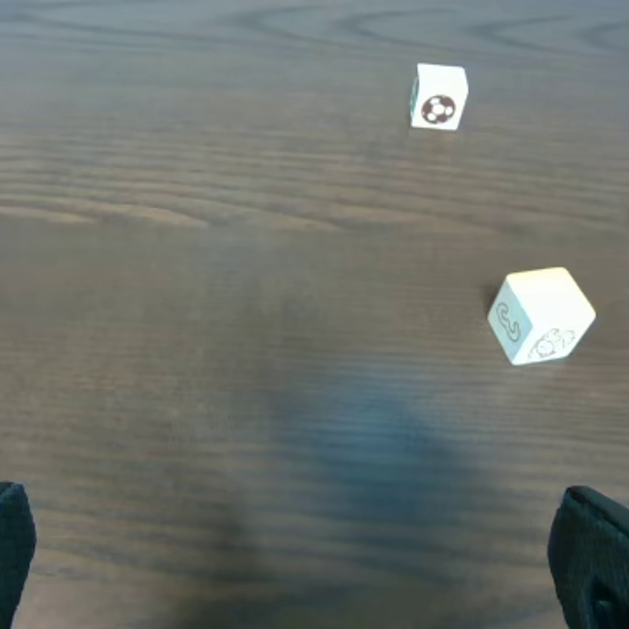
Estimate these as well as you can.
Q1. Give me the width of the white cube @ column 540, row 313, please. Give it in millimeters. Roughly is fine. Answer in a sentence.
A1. The estimated width of the white cube @ column 540, row 313 is 40 mm.

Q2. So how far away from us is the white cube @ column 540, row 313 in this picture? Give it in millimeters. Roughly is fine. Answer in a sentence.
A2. The scene depth at the white cube @ column 540, row 313 is 239 mm.

